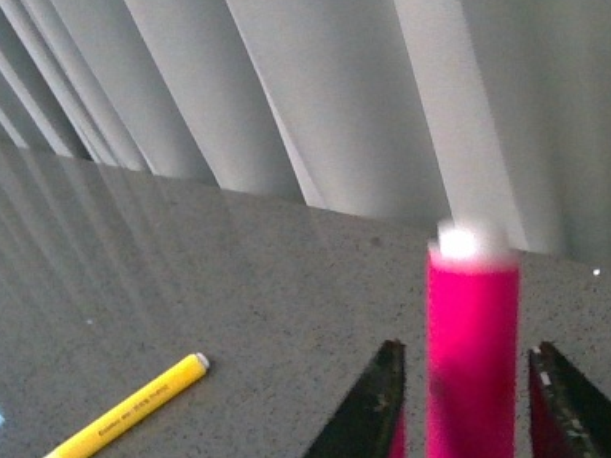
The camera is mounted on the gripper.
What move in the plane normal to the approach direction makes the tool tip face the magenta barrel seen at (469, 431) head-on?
3 millimeters right, 6 millimeters down.
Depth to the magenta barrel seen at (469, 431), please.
95 millimeters.
